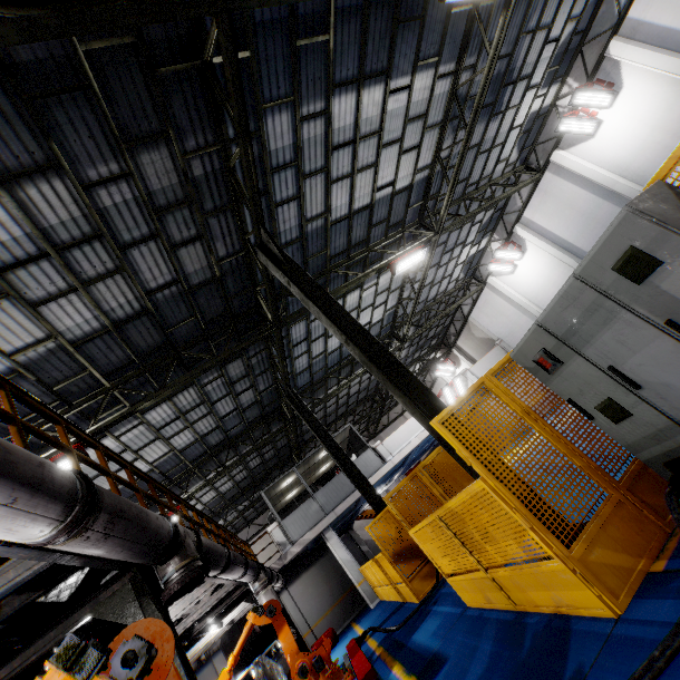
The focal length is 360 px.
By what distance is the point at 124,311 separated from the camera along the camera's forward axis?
8.61 m

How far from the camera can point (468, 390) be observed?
14.2 ft

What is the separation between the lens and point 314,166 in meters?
9.41

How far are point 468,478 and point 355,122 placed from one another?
9.34 meters

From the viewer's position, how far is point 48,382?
858 centimetres

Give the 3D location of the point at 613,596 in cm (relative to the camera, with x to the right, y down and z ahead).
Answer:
(245, 230, 321)

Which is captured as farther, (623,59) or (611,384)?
(623,59)

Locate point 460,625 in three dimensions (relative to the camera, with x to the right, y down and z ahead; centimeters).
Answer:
(199, 471, 593)

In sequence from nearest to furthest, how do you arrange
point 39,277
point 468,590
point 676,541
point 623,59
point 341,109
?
point 676,541 → point 468,590 → point 39,277 → point 341,109 → point 623,59

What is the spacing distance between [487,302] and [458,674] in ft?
72.4

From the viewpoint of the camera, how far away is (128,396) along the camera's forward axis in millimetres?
10606

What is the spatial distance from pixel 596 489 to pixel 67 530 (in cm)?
480

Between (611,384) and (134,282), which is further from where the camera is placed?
(134,282)

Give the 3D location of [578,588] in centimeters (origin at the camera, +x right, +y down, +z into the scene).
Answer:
(227, 236, 342)

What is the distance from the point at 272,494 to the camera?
19.9 meters

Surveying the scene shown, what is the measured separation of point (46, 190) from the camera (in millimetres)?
6073

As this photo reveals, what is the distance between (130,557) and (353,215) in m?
10.6

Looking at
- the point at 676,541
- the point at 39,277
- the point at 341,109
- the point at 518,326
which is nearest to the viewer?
the point at 676,541

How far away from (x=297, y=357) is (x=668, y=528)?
13174mm

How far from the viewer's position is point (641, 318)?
2.97 meters

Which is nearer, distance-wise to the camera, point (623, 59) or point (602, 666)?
point (602, 666)

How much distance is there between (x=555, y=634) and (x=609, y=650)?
2.90 feet

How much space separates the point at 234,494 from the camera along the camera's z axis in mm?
22054
